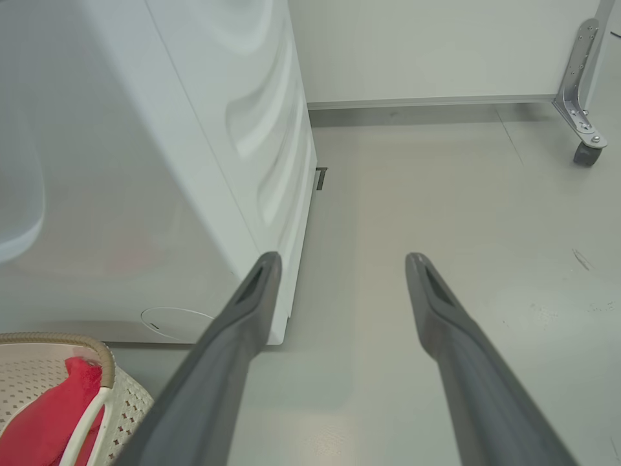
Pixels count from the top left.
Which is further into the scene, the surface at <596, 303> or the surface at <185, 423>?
the surface at <596, 303>

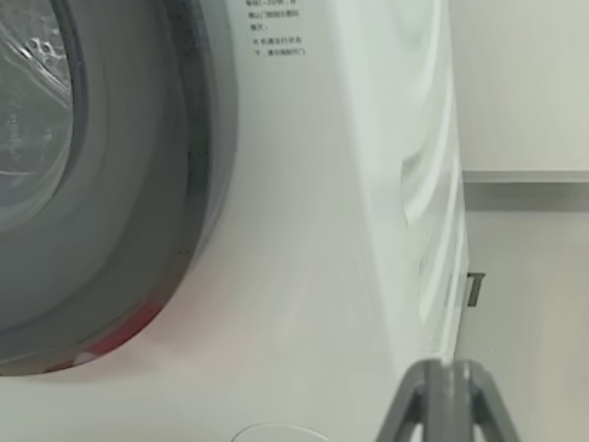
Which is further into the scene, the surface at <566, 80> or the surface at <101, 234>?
the surface at <566, 80>

